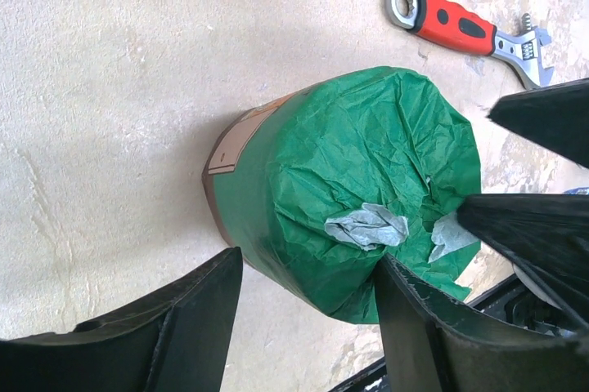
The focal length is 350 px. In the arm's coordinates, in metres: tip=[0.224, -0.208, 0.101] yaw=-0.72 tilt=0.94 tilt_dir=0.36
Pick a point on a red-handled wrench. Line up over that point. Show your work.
Red-handled wrench: pixel (436, 20)
Spot straight below the gripper: (306, 255)
Offset right in the picture ≈ 0.168 m
Offset up in the picture ≈ 0.167 m
Picture right, in the arm's axes = (cos(yaw), sin(yaw)) = (cos(-0.72), sin(-0.72)) = (0.752, -0.659)
Picture up, in the arm's axes = (-sin(yaw), cos(yaw)) = (0.659, 0.752)
Move = offset right · picture right + offset up · picture up = 0.168 · (0.752, -0.659) + 0.167 · (0.659, 0.752) = (0.236, 0.015) m
New position = tip + move = (0.224, -0.208) + (0.236, 0.015) = (0.460, -0.193) m
Distance to move = √(0.236² + 0.015²) = 0.236 m
Lined up before moving (within 0.02 m)? 0.236 ≥ 0.02, so no
